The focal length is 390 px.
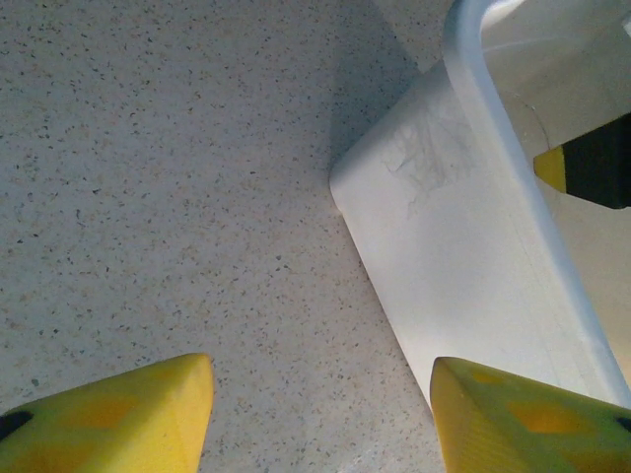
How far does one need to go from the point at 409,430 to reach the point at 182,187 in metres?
0.266

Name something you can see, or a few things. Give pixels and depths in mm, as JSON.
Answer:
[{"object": "plastic bin", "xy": [464, 255], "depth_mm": 209}]

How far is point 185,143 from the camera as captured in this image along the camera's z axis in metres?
0.283

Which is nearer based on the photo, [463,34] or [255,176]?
[463,34]

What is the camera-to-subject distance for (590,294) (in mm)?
366

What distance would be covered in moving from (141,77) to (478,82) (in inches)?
9.24

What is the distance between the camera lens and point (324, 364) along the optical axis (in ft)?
0.974

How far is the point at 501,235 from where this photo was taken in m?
0.178

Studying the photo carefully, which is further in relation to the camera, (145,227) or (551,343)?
(145,227)

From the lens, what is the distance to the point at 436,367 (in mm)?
91

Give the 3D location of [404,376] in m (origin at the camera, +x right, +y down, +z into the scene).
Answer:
(0.076, 0.120, 0.324)

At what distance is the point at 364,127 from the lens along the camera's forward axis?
0.355 meters

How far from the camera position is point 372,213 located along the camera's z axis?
276 mm

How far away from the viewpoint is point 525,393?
7.0 cm

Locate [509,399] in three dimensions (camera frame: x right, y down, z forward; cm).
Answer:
(3.5, 3.0, 6.9)

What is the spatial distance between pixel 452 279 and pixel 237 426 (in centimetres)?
17.4

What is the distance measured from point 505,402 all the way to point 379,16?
0.411 metres
